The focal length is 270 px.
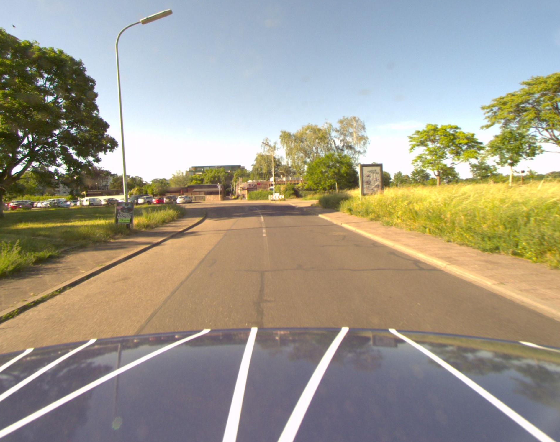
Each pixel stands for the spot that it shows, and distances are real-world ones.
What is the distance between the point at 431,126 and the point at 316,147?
17112 mm

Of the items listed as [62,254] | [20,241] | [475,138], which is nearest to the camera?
[62,254]

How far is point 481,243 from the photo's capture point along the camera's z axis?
674 centimetres

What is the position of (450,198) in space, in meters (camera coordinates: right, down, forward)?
(7.59, -1.08, 12.92)

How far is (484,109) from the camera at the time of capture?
29097mm

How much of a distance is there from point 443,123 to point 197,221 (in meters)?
43.0

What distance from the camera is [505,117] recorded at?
27143 mm

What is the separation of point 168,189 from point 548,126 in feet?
215

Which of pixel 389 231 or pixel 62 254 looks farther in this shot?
pixel 389 231

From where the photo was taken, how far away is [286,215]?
17.7 m

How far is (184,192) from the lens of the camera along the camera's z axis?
54.3m

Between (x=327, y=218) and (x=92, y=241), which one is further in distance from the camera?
(x=327, y=218)

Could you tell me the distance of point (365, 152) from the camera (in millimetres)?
45879

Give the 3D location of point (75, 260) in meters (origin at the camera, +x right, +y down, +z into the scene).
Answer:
(-5.44, 1.05, 6.75)

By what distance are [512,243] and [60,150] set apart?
24.2 m

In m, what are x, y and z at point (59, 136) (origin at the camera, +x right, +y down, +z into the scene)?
(-19.44, -7.39, 21.20)

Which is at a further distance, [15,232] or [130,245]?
[15,232]

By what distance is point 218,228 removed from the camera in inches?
510

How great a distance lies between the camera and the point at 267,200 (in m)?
42.8

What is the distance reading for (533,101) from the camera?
29947 mm

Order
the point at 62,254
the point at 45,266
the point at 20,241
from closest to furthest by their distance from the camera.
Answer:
the point at 45,266 → the point at 62,254 → the point at 20,241

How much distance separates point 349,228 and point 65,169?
62.3ft

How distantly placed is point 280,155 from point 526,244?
41.9m
